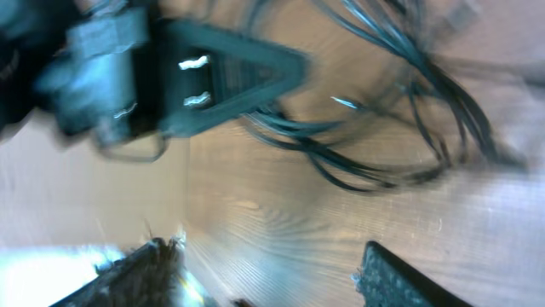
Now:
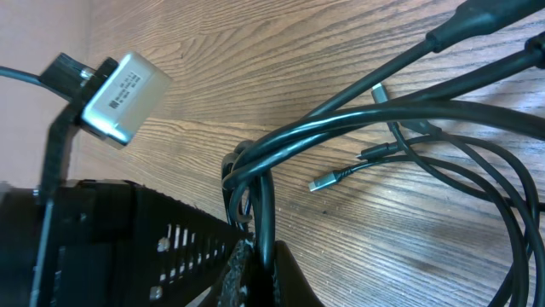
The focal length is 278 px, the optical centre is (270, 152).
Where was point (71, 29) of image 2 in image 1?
hidden
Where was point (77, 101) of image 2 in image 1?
moved
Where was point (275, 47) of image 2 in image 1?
[348, 40]
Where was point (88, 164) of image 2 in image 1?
[198, 175]
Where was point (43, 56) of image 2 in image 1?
hidden
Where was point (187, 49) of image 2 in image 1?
hidden
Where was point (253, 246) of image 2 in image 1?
on the gripper
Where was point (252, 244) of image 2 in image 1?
on the gripper
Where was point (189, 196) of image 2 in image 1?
[286, 178]
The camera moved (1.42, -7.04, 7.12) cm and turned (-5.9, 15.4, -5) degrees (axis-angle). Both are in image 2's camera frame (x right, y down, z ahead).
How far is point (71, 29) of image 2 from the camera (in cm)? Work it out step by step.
Same point in image 1: hidden, so can't triangulate
Estimated depth ≈ 71.7 cm
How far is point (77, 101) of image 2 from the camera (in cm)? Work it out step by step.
Same point in image 1: it moved, so can't triangulate
Estimated depth ≈ 12.0 cm
